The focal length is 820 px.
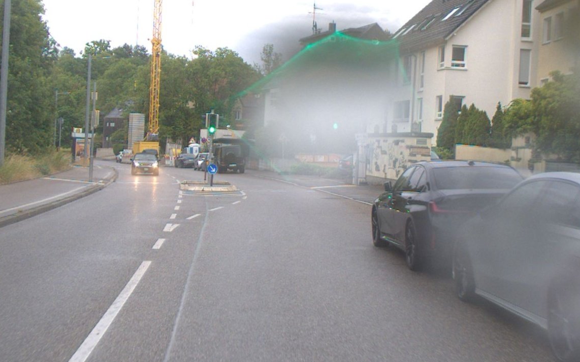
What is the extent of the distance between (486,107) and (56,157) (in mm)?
24810

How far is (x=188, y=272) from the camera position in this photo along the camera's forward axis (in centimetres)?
1053

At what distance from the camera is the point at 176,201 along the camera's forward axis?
82.2 ft

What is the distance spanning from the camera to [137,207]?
22.5 meters

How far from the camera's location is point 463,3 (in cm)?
5184

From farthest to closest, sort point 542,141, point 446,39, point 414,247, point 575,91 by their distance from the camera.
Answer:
point 446,39 → point 542,141 → point 575,91 → point 414,247

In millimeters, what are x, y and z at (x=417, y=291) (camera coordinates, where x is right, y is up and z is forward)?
(1441, -1193, 9415)

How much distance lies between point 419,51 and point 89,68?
29.6 m

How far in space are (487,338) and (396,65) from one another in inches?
1979

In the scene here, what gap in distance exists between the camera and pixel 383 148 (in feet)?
120

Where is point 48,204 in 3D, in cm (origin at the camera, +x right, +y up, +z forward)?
(-637, -60, 2135)

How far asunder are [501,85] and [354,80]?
2555cm

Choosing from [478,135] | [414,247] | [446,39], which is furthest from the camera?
[446,39]

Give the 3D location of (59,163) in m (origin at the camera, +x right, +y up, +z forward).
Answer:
(-13.04, 0.98, 45.81)

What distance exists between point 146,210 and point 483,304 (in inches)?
555

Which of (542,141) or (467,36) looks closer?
(542,141)

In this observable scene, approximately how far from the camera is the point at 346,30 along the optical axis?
7939cm

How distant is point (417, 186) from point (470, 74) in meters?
38.6

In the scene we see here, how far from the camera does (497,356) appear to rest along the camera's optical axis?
6.37 metres

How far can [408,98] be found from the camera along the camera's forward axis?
176 feet

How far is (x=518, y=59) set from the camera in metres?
47.9

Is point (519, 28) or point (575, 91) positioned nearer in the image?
point (575, 91)

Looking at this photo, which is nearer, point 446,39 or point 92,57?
point 446,39
